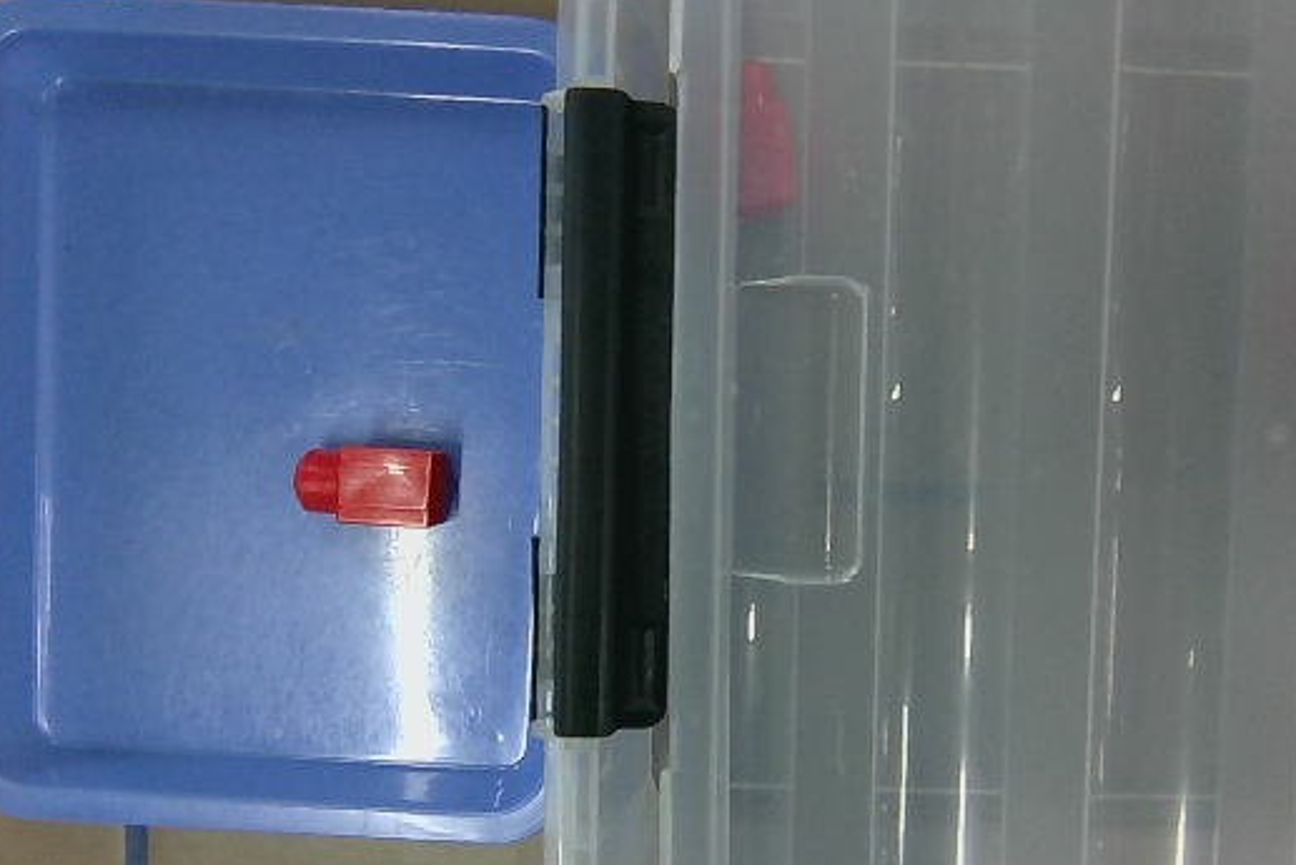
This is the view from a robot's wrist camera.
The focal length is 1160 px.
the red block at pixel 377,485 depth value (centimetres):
46.6
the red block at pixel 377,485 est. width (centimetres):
3.2
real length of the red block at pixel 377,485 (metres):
0.063
